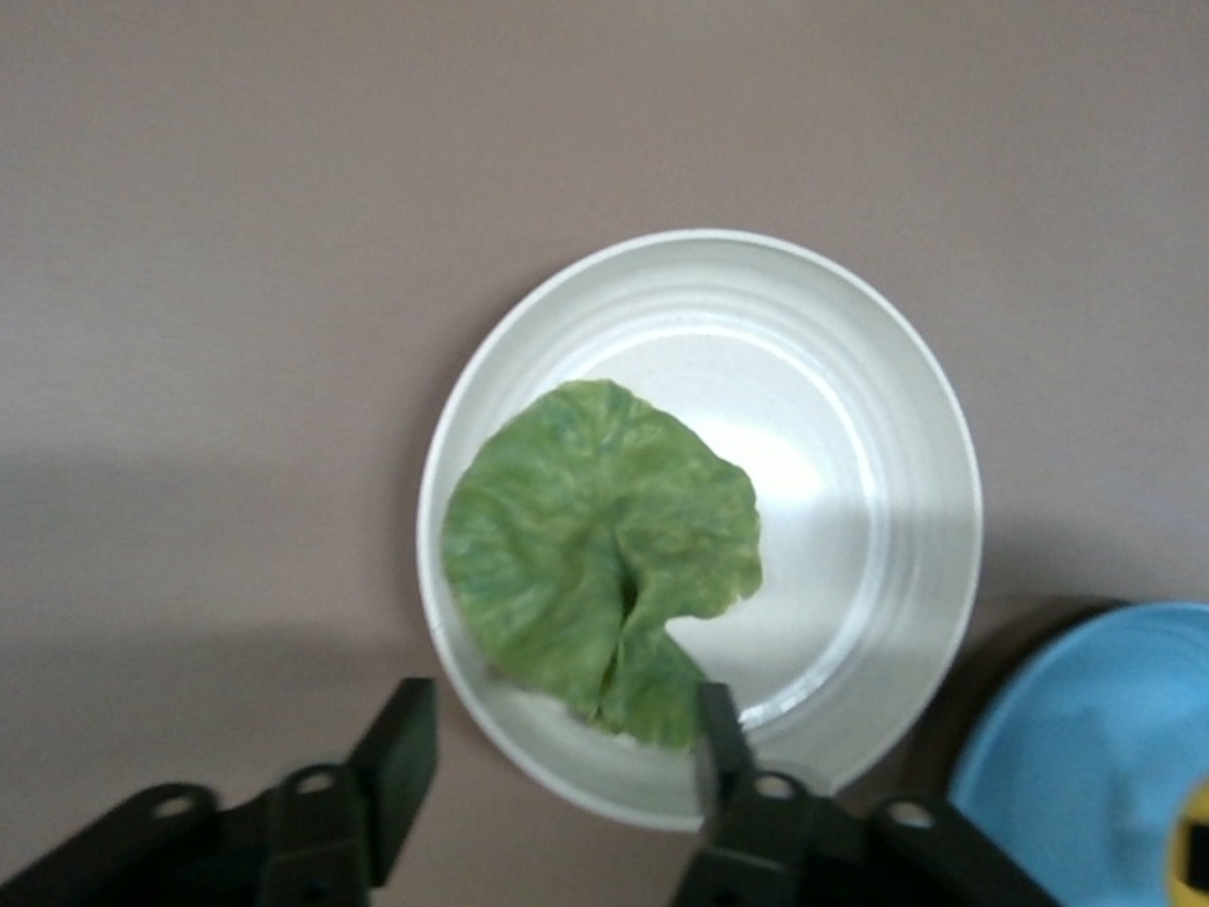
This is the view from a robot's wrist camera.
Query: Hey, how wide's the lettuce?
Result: 4 inches
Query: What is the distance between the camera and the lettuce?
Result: 9 inches
